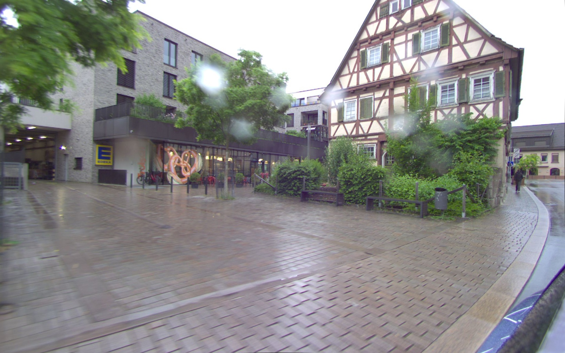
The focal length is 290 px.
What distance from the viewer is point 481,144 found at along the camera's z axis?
13.0 metres

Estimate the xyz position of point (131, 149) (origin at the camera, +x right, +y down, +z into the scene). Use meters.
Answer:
(-11.49, -1.76, 22.74)

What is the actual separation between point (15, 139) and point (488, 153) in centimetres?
5008

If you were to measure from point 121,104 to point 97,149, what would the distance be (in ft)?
16.4

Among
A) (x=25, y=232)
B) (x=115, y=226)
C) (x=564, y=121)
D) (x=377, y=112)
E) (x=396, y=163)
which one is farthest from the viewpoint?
(x=564, y=121)

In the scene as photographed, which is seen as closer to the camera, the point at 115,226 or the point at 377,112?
the point at 115,226

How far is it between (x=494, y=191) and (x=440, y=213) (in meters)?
3.80

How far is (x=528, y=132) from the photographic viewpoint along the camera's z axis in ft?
227

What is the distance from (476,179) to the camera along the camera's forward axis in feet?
34.7

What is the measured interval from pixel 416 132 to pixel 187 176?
17.8m

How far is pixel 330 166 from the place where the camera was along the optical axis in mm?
16818

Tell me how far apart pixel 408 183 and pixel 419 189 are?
0.81 m

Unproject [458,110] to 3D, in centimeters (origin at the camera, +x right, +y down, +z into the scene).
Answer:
(903, -304, 1469)

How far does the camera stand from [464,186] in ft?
30.6

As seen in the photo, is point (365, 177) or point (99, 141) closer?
point (365, 177)

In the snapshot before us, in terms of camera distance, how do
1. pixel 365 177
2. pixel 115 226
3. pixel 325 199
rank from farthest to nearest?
pixel 325 199
pixel 365 177
pixel 115 226

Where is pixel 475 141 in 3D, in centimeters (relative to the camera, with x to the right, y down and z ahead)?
(896, -136, 1326)

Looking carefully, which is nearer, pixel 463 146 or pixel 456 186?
pixel 456 186

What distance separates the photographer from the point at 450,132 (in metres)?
13.8

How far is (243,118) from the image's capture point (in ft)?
41.2

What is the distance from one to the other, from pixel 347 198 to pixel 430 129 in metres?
5.07

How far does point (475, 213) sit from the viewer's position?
30.9 feet

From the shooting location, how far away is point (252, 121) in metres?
14.5
